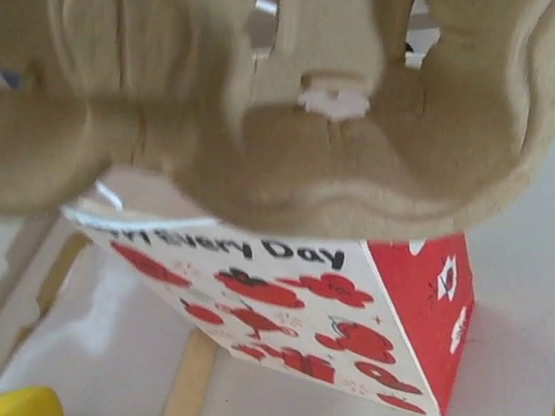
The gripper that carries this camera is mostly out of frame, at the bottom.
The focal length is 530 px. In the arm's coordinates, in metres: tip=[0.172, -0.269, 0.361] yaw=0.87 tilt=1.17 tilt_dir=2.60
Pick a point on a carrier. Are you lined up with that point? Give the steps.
Carrier: at (271, 72)
Where the gripper would land if lowered straight down: below the picture
Offset right in the picture ≈ -0.006 m
Offset up in the picture ≈ 0.094 m
Picture right, in the arm's axes = (cos(yaw), sin(yaw)) = (cos(0.87), sin(0.87)) = (0.645, 0.764)
Picture up, in the arm's axes = (-sin(yaw), cos(yaw)) = (-0.764, 0.645)
Move = offset right × picture right + offset up × picture up = -0.006 × (0.645, 0.764) + 0.094 × (-0.764, 0.645) = (-0.076, 0.056) m
New position = tip + move = (0.172, -0.269) + (-0.076, 0.056) = (0.096, -0.213) m
Distance to move = √((-0.076)² + 0.056²) = 0.094 m
Lined up (within 0.02 m)? 0.094 ≥ 0.02, so no
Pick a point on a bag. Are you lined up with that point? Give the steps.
Bag: at (311, 299)
Where the gripper would land if lowered straight down: below the picture
Offset right in the picture ≈ -0.056 m
Offset up in the picture ≈ 0.122 m
Picture right, in the arm's axes = (cos(yaw), sin(yaw)) = (cos(0.87), sin(0.87)) = (0.645, 0.764)
Picture up, in the arm's axes = (-sin(yaw), cos(yaw)) = (-0.764, 0.645)
Move = offset right × picture right + offset up × picture up = -0.056 × (0.645, 0.764) + 0.122 × (-0.764, 0.645) = (-0.129, 0.036) m
New position = tip + move = (0.172, -0.269) + (-0.129, 0.036) = (0.043, -0.233) m
Distance to move = √((-0.129)² + 0.036²) = 0.134 m
Lined up (within 0.02 m)? 0.134 ≥ 0.02, so no
